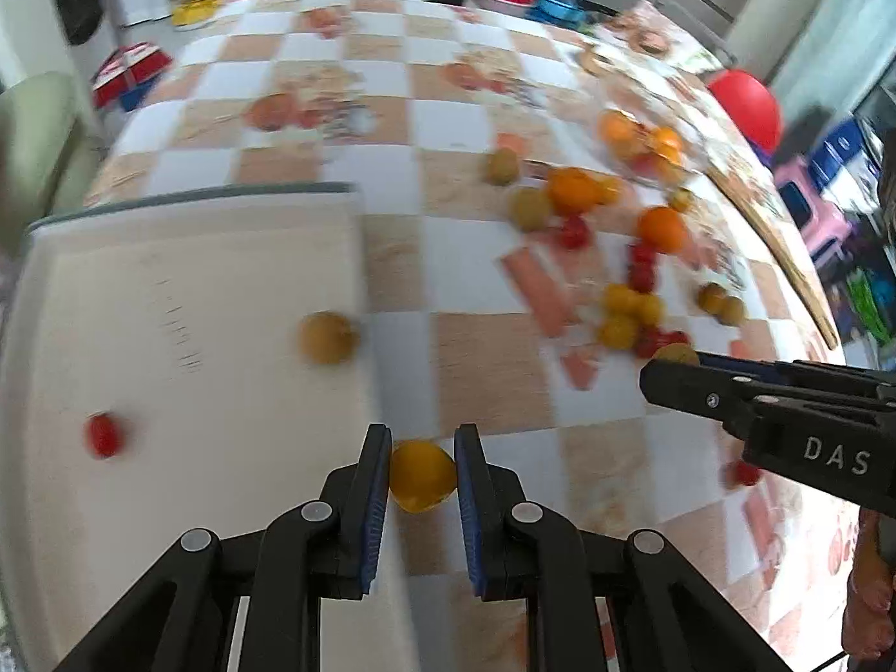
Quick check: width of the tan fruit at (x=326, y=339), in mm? ~28 mm.
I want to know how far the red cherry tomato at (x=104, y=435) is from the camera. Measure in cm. ~13.4 cm.
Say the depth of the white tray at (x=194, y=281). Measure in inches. ~7.4 in.
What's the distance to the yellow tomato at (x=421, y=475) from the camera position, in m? ~0.109 m.
